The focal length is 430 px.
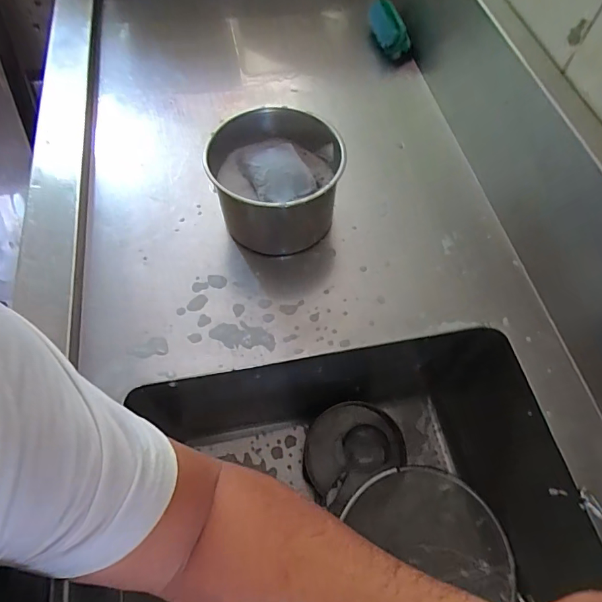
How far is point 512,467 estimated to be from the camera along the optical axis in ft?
2.101

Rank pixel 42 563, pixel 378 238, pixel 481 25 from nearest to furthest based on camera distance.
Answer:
pixel 42 563
pixel 378 238
pixel 481 25

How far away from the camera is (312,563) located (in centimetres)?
28.2

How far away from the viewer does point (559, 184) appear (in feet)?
2.072

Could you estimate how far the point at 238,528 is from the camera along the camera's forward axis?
285 millimetres

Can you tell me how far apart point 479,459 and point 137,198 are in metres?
0.673

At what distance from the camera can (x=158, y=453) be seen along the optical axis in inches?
10.47

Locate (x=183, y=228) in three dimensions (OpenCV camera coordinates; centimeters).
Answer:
(-17.1, -10.5, 62.9)

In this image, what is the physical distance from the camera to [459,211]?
632 millimetres

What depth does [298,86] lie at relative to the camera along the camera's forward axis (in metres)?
0.808

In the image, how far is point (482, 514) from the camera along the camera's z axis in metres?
0.633

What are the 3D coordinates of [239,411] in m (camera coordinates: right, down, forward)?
(-0.099, 0.177, 0.695)

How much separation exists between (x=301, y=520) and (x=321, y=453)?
0.446 m

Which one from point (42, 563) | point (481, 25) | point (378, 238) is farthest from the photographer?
point (481, 25)

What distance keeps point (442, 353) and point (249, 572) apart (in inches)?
16.12

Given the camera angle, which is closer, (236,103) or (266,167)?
(266,167)

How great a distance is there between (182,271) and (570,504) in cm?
62.5

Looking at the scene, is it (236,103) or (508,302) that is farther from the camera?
(236,103)

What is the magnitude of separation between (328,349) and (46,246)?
401 millimetres

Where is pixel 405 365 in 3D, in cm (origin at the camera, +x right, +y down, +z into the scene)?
(15.1, 9.4, 62.3)

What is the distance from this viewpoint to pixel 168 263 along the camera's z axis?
595 mm

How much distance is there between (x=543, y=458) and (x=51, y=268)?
72.3 centimetres
